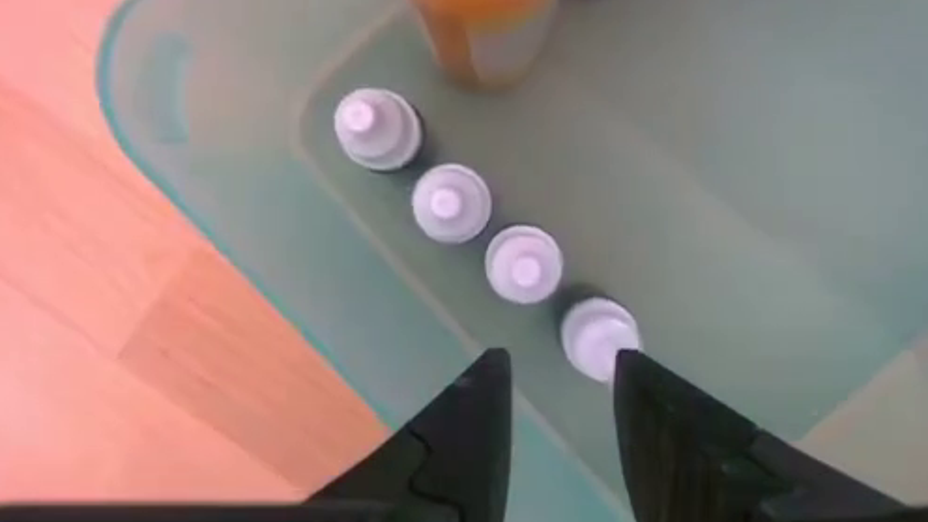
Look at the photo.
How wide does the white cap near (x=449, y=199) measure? 0.018 meters
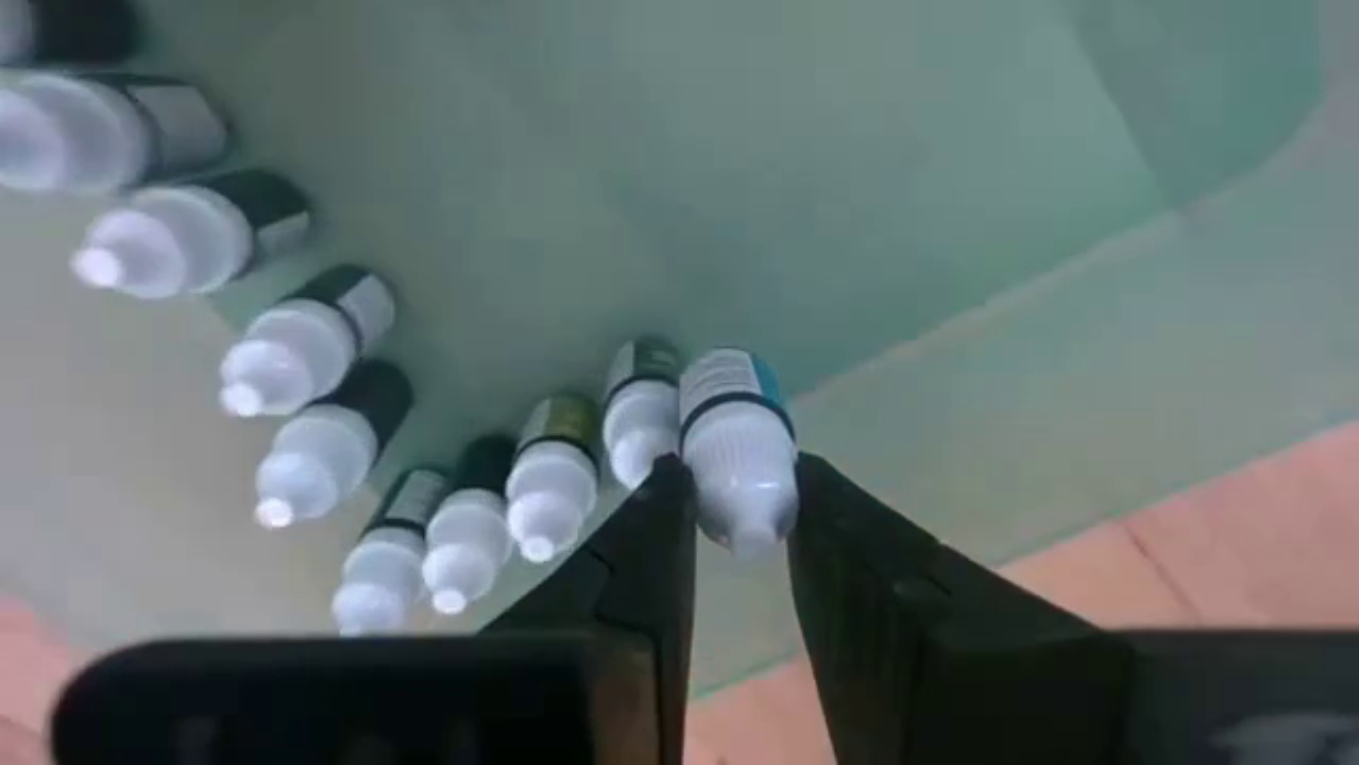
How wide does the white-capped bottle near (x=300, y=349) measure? 0.019 meters
